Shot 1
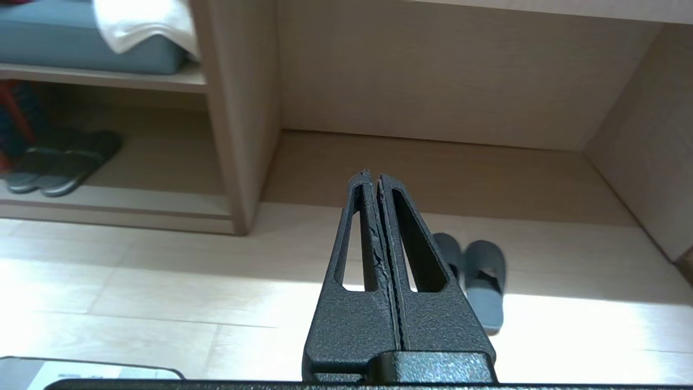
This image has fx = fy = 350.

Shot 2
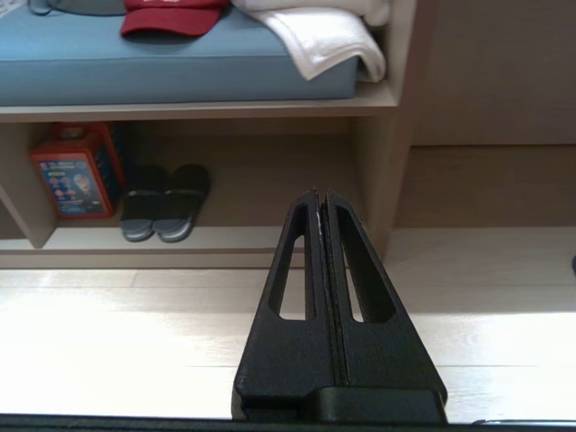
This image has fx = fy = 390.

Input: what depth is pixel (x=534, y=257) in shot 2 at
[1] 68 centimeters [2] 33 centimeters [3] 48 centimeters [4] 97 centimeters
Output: 4
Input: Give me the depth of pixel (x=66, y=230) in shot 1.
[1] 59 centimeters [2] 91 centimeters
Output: 2
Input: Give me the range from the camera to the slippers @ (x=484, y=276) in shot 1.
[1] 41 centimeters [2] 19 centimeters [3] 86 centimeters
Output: 3
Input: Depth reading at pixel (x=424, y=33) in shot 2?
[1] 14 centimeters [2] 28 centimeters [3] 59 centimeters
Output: 3
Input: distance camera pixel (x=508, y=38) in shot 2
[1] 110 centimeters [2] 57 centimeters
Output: 1
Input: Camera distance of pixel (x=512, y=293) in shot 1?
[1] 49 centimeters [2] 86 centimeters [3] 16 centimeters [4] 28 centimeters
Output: 2
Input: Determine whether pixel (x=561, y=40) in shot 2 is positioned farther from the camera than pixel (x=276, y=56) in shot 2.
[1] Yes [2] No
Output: 1
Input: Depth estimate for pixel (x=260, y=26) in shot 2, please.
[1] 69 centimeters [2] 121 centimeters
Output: 1
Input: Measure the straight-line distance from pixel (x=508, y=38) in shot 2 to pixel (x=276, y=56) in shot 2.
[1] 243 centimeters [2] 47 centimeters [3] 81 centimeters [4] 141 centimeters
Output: 3
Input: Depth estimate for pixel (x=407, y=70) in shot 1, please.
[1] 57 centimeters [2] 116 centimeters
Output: 2
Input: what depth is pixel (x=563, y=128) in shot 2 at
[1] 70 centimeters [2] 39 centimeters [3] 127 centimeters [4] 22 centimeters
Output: 3
